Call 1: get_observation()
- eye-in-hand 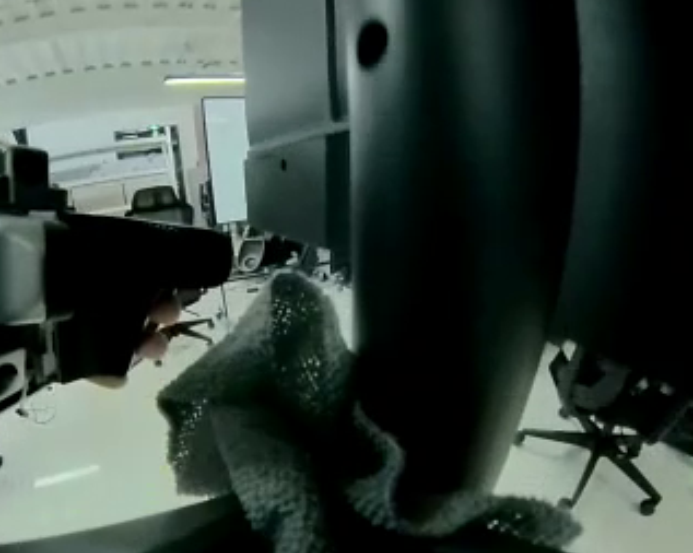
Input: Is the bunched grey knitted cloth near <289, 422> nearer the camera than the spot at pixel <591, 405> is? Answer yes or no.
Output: Yes.
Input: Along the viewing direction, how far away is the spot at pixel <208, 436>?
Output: 0.1m.
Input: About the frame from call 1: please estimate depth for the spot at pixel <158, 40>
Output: 3.1m.
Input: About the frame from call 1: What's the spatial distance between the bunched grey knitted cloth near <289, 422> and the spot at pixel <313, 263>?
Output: 3.7m.
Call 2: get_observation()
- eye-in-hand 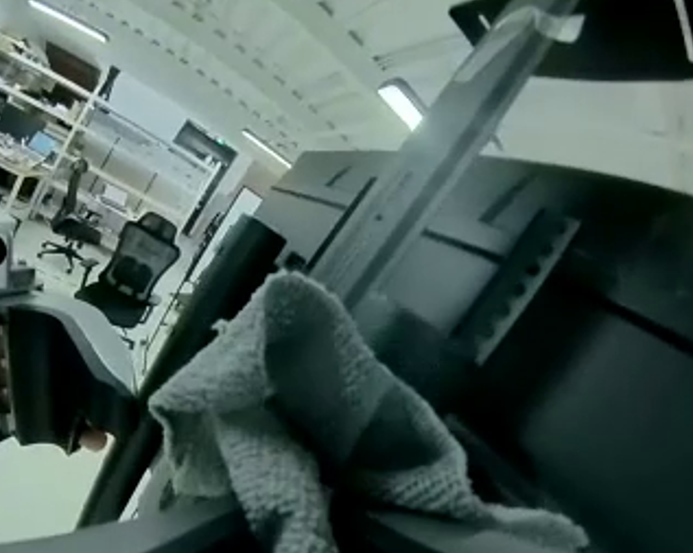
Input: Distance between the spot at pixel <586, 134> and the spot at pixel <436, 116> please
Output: 1.8m.
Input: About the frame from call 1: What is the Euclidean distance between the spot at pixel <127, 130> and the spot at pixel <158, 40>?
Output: 1.3m.
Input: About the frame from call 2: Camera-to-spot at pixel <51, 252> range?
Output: 2.9m.
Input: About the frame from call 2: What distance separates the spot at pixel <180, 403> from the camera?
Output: 0.1m.
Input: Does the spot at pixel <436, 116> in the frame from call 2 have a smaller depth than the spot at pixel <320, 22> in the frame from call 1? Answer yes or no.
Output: Yes.
